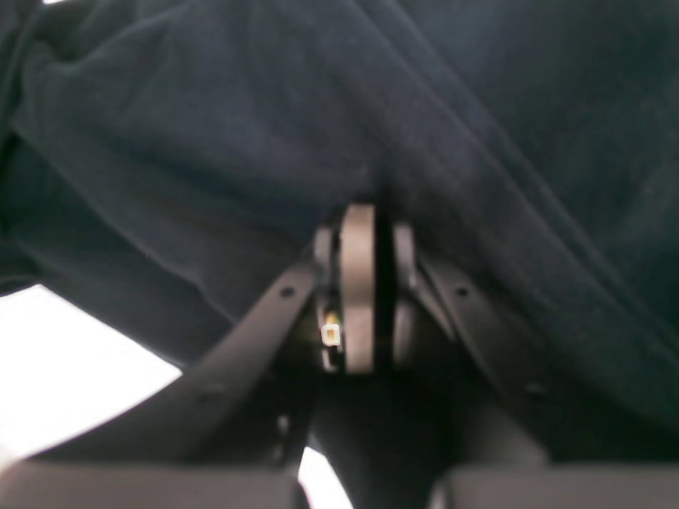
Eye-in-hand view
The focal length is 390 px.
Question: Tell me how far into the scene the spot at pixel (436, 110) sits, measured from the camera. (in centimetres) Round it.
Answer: 10

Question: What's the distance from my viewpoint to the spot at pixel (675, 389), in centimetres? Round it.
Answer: 9

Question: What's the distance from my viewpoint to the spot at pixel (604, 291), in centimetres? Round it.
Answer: 9

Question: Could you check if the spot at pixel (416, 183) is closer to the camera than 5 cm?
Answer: no

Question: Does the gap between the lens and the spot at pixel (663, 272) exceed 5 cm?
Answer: yes

